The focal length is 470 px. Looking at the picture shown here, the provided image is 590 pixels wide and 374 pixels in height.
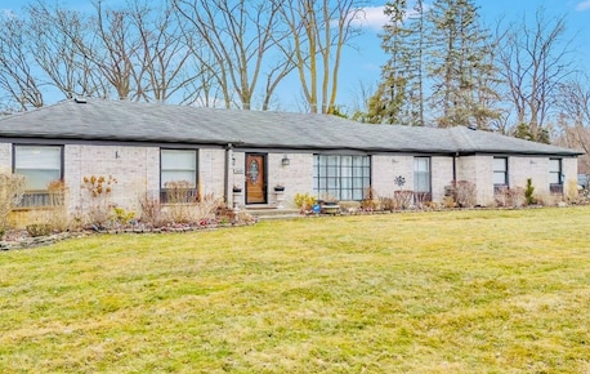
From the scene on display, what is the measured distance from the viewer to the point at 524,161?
20.9m

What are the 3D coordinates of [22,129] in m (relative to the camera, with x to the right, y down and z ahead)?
(-7.00, -1.47, 11.61)

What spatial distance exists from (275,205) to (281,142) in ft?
7.08

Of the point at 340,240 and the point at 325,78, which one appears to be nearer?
the point at 340,240

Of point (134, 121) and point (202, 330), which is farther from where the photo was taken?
point (134, 121)

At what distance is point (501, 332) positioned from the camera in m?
4.88

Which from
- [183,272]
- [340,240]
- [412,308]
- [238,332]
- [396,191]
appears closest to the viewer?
[238,332]

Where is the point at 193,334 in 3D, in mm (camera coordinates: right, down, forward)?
(-987, 1435, 4531)

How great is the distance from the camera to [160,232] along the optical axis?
10869 mm

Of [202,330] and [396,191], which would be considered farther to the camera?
[396,191]

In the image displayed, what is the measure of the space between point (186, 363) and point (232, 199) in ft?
35.7

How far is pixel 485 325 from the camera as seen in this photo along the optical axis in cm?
505

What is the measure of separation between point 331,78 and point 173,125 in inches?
681

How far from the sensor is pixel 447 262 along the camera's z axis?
302 inches

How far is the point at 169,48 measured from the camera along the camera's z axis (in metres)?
29.3

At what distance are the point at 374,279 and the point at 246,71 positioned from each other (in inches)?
993

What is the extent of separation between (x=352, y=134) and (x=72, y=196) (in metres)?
10.9

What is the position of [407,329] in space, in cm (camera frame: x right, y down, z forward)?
(113, 143, 487)

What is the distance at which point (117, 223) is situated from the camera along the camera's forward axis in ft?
37.8

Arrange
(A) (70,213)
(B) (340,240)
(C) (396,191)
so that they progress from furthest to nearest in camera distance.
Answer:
(C) (396,191)
(A) (70,213)
(B) (340,240)

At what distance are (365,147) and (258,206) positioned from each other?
15.5ft

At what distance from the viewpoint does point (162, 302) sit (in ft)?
17.9

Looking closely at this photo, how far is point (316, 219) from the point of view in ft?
46.4
